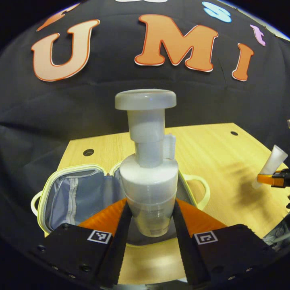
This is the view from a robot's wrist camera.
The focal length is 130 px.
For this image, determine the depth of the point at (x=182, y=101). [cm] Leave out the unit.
60.3

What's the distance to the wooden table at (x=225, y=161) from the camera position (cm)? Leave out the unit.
48.4

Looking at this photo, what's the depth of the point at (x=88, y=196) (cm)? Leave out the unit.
34.0

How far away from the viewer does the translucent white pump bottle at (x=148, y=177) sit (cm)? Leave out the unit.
8.4

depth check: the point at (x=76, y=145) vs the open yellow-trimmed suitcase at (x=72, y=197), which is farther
point at (x=76, y=145)

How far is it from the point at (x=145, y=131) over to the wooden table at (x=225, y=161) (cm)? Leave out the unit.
54.7

